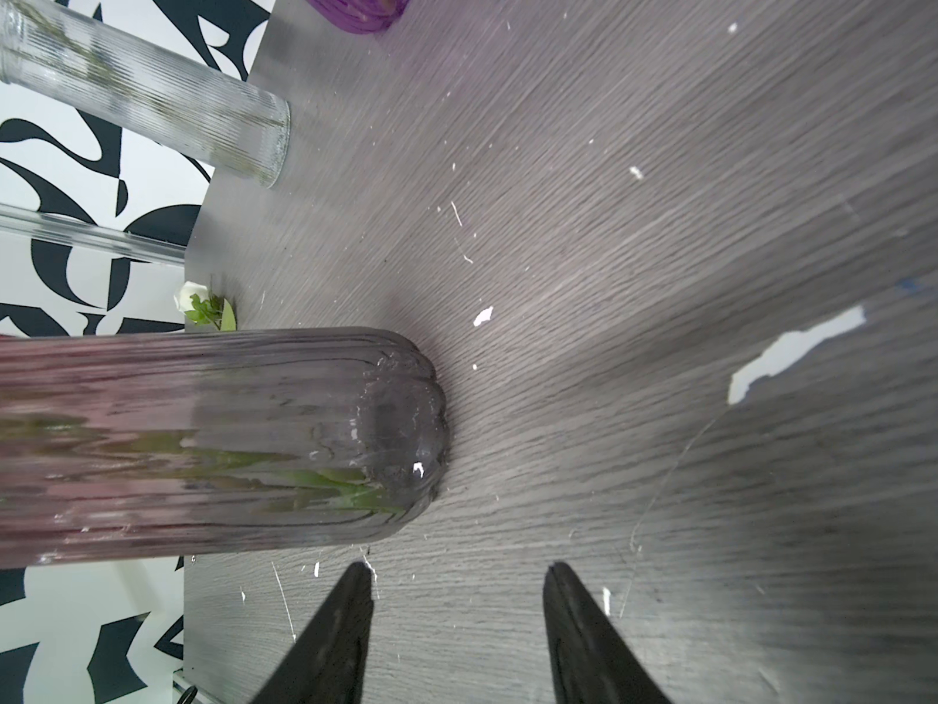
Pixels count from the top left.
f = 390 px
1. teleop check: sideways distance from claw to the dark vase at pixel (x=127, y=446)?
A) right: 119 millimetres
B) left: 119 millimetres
B)
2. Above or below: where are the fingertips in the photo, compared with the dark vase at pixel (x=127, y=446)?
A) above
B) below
B)
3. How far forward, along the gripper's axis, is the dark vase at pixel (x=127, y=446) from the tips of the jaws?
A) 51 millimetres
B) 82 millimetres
A)
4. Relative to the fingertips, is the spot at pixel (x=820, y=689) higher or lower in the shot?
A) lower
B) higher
A)
